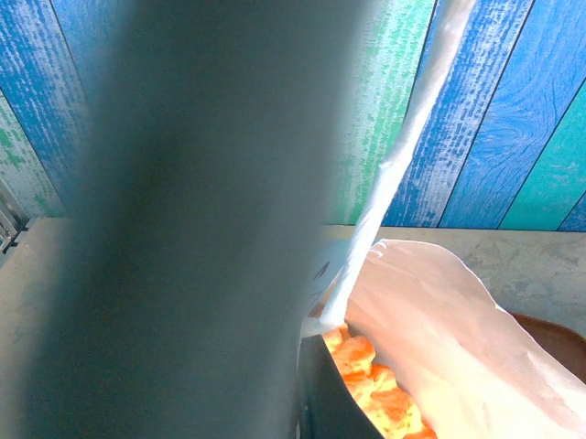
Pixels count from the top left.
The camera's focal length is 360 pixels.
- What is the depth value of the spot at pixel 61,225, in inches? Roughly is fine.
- 20 in.
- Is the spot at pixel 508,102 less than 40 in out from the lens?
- Yes.
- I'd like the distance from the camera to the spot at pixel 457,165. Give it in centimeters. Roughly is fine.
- 48 cm.
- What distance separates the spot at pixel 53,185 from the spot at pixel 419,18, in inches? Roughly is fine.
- 20 in.
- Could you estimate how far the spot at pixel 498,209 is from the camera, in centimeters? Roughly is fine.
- 53 cm.
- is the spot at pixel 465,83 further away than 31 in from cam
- No.
